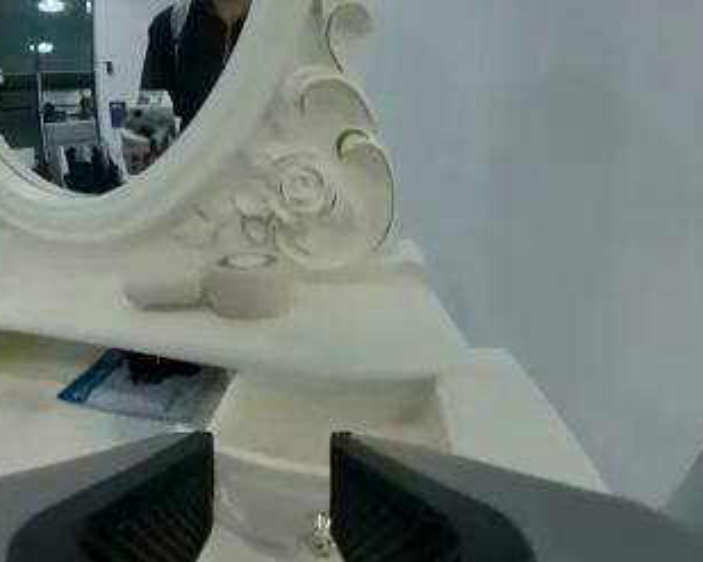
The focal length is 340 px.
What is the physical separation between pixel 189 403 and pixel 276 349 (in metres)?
0.127

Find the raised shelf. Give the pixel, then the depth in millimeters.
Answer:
[303, 342], 238 millimeters

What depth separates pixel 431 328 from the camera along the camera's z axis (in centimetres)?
26.8

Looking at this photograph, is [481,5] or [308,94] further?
[481,5]

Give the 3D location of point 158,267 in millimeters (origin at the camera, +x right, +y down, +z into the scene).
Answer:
(-200, -14, 321)

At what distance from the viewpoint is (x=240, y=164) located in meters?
0.290

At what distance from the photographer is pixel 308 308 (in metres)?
0.289

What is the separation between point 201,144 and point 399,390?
261 millimetres

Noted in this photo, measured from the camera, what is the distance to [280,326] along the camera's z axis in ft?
0.838

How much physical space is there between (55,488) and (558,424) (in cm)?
36.3

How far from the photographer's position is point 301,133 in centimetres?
29.0

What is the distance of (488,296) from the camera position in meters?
0.459

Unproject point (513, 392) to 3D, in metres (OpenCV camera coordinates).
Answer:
(0.164, 0.110, 0.337)

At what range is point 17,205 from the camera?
0.887 ft

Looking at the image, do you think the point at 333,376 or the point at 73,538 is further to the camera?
the point at 333,376

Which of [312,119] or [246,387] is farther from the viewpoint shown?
[312,119]

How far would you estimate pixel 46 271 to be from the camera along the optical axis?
12.23 inches

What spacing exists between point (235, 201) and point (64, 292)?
0.694 feet

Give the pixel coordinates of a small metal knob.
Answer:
(321, 542)
